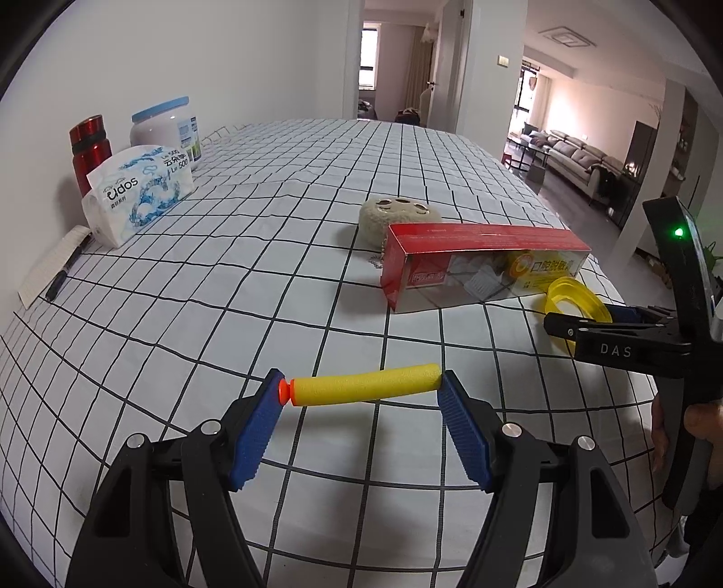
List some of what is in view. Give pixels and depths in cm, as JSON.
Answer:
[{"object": "foam dart", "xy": [363, 385], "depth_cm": 11.3}, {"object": "checked tablecloth", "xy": [225, 281], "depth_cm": 21.3}]

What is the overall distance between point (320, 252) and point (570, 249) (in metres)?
0.232

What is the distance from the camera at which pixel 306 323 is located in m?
0.188

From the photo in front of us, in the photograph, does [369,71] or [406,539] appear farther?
[369,71]

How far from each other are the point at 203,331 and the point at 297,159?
1.295 feet

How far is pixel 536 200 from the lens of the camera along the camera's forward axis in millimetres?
427

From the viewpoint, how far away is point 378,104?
463.2 cm

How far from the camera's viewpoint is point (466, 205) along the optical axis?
1.154 ft

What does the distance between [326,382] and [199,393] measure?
0.092 meters

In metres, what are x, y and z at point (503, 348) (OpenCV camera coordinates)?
(0.103, 0.033, 0.181)

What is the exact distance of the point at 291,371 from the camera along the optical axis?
0.161 m

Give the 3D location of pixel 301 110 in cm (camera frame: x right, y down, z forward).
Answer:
(-38.7, -123.5, 144.3)

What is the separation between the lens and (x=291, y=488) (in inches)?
4.40

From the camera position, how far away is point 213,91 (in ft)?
1.960

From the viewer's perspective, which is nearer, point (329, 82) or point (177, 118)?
point (177, 118)

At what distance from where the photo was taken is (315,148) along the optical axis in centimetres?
51.5

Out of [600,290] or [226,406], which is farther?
[600,290]

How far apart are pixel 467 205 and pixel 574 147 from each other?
5.986m
